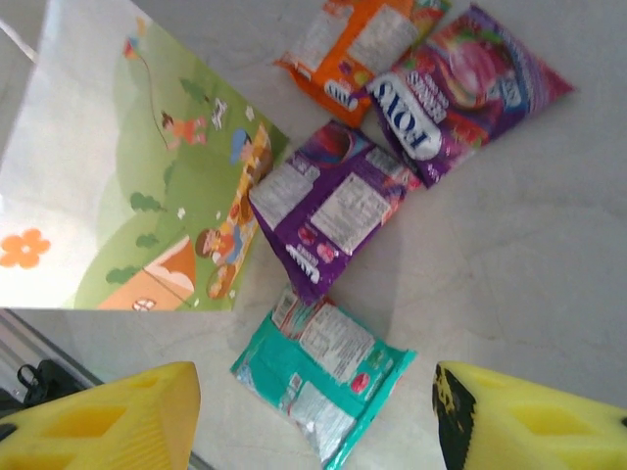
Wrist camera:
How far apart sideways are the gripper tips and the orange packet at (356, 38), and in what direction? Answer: Right: 1.8 inches.
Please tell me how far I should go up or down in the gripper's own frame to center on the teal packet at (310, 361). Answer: Down: 7.0 inches.
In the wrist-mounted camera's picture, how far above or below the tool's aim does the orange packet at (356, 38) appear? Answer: Up: 3.2 inches.
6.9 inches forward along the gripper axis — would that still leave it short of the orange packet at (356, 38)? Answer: Yes.
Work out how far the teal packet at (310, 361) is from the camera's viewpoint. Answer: 13.5 inches.
